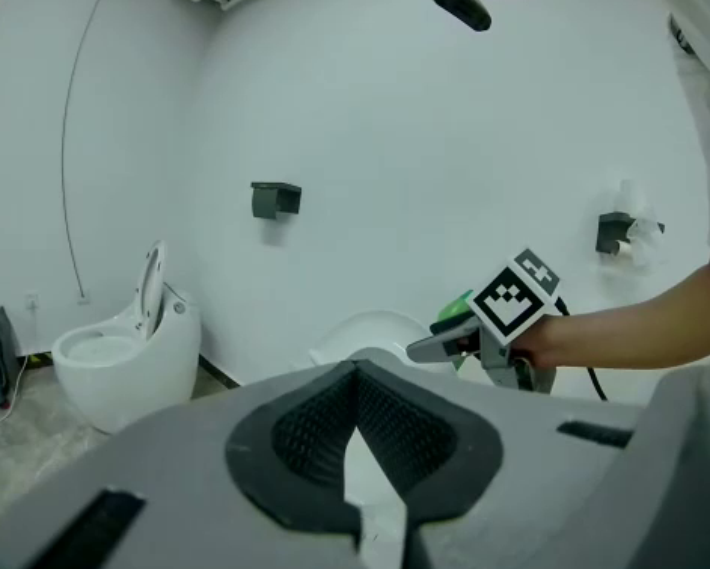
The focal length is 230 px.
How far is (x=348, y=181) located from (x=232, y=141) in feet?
2.44

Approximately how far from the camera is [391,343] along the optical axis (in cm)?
41.3

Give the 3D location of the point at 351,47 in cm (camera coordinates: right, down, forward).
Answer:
(-0.6, -92.0, 60.6)

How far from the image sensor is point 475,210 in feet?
1.88

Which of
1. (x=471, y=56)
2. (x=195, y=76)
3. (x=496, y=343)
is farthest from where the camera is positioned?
(x=195, y=76)

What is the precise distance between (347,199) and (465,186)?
1.229 feet

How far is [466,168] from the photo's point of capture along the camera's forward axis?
0.56 m

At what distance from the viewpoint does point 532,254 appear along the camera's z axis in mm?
216

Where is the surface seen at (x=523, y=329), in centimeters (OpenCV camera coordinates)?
(16.0, 4.8, 19.2)

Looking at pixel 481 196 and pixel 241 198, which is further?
pixel 241 198

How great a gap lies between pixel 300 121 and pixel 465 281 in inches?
33.23

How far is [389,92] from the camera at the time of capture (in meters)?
0.60

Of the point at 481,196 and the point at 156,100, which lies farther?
the point at 156,100

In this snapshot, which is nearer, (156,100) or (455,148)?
(455,148)

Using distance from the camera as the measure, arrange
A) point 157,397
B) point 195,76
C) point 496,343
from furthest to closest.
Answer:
point 195,76, point 157,397, point 496,343

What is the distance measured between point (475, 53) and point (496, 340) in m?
0.86

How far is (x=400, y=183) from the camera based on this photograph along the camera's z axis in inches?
25.38

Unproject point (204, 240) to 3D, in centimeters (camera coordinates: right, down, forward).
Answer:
(-84.5, -22.2, 111.5)

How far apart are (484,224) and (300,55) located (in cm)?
106.1

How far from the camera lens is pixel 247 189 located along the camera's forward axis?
91.5cm

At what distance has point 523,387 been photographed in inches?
9.15

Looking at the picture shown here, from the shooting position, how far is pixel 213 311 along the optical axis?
116.0 cm

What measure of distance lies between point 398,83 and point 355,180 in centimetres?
37.5
